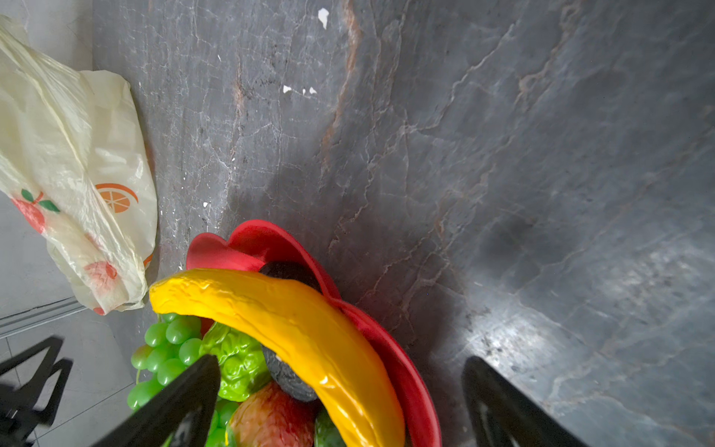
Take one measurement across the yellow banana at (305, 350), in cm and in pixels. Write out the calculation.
Real span ≈ 13.3 cm
Edge pixels: (191, 270), (403, 419)
Span in pixels = √((403 − 191)² + (419 − 270)²) = 259 px
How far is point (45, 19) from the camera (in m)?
0.35
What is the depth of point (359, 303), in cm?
17.7
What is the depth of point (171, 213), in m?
0.33
